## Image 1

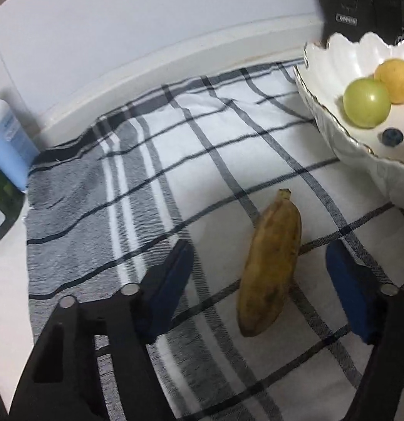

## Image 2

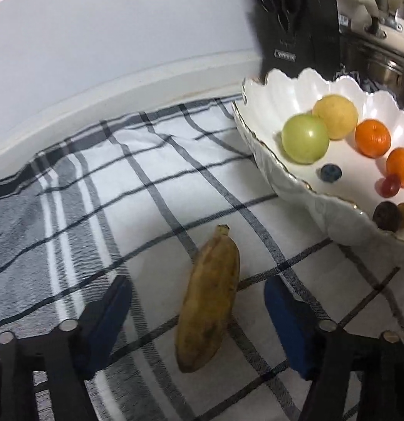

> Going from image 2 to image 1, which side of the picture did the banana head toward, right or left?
right
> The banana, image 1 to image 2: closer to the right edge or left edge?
left edge
